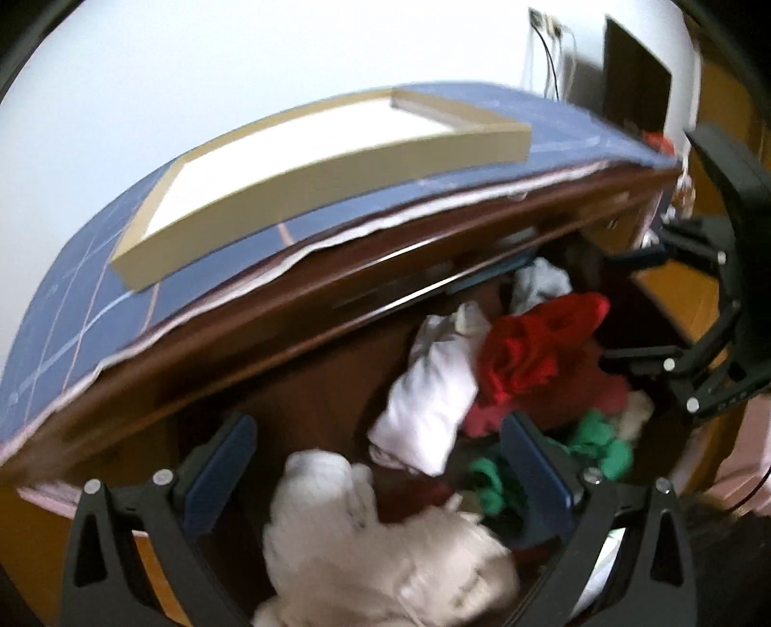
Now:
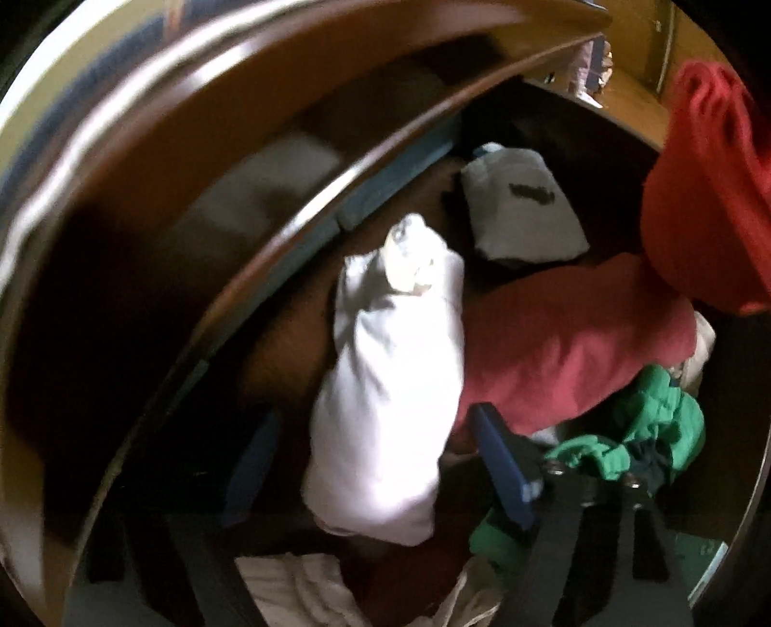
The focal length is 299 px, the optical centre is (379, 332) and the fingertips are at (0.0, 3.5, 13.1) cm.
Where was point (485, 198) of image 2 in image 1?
[522, 293]
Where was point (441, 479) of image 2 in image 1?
[457, 443]
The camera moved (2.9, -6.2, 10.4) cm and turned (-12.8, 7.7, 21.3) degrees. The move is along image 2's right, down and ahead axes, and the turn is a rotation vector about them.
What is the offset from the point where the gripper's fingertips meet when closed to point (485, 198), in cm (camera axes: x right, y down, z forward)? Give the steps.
Same point in image 1: (522, 293)
Lens distortion: too large to triangulate
Depth: about 14.5 cm
Right of the camera: about 5.8 cm
Down from the camera: about -7.3 cm
From the fingertips = (right, down, depth) - fingertips = (5.8, -7.3, 14.5) - (0.0, 3.5, 13.1) = (5.8, -10.8, 1.4) cm
Between the fingers? no
